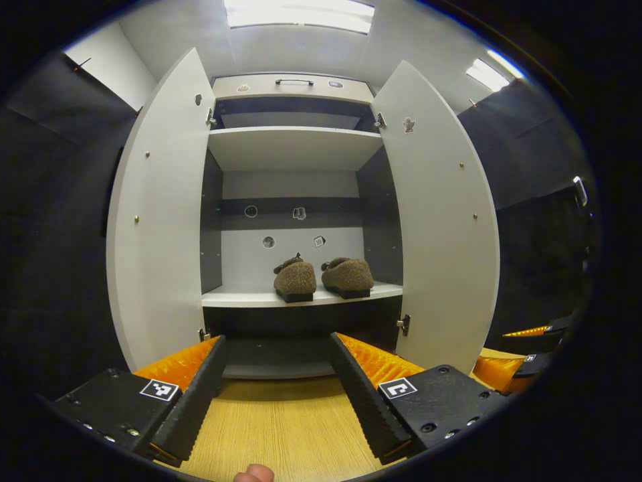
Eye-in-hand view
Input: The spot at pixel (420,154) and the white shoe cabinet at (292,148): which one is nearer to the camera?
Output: the spot at pixel (420,154)
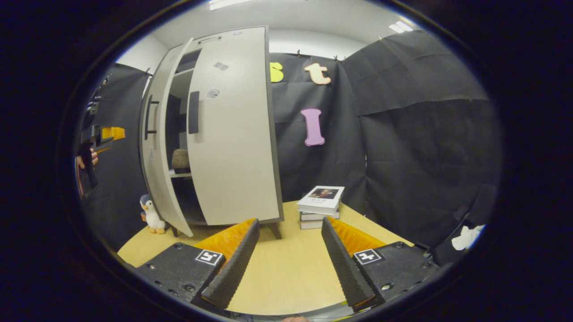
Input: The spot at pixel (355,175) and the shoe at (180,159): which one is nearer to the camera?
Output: the shoe at (180,159)
